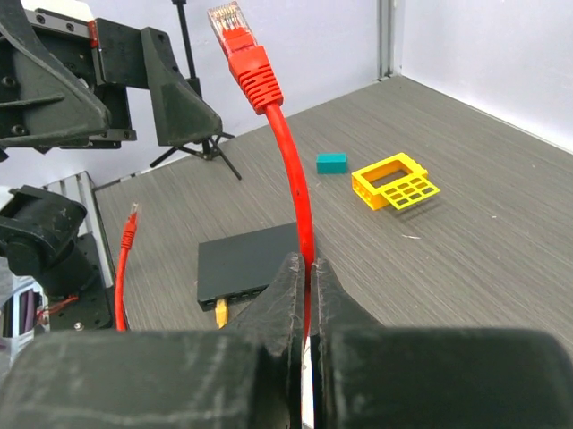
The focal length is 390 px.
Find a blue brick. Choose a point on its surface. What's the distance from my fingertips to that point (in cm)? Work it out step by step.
Where the fingertips would meet: pixel (308, 266), depth ≈ 14.9 cm
Blue brick: pixel (330, 161), depth ≈ 64.2 cm
Ahead = object depth − fingertip depth = 64.2 − 14.9 = 49.3 cm
Right of the fingertips ≈ 2.6 cm
Down from the fingertips ≈ -11.4 cm
Straight-line distance = √(ahead² + right² + down²) = √(49.3² + 2.6² + (-11.4)²) = 50.7 cm
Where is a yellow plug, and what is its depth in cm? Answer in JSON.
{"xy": [222, 310], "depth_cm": 45.6}
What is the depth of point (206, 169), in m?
0.712
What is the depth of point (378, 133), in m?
0.735
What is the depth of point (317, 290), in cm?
10.8
